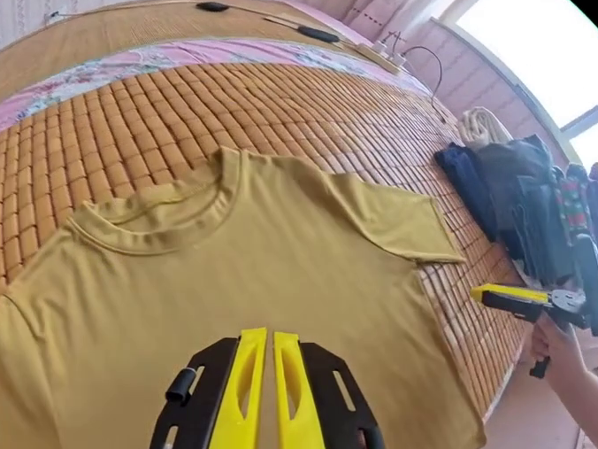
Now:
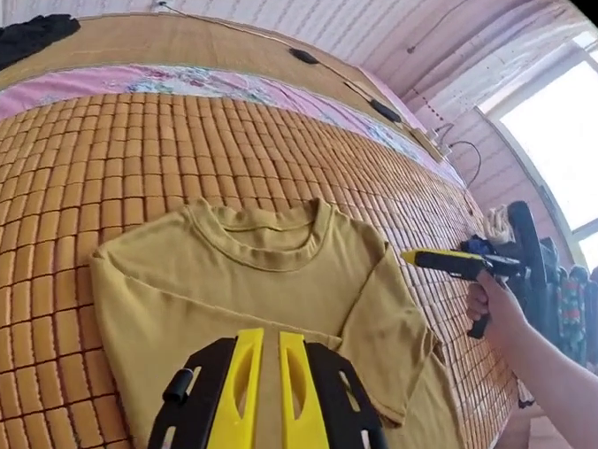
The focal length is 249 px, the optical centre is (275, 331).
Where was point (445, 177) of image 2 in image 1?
[405, 87]
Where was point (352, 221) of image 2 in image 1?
[275, 160]
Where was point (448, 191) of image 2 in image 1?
[410, 101]
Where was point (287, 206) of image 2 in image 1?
[187, 170]
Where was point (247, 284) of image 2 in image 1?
[147, 276]
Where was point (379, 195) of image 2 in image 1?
[314, 121]
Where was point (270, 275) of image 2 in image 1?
[172, 257]
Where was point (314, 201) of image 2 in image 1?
[218, 152]
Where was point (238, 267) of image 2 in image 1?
[134, 261]
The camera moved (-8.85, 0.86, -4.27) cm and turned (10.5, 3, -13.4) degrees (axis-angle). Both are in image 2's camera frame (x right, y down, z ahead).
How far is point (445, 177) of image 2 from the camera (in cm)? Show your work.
Same point in image 1: (405, 87)
Lens distortion: too large to triangulate
Depth by eye ~ 75.2 cm
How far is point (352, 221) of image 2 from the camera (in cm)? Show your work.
Same point in image 1: (275, 160)
Lens distortion: too large to triangulate
Depth by eye ~ 34.6 cm
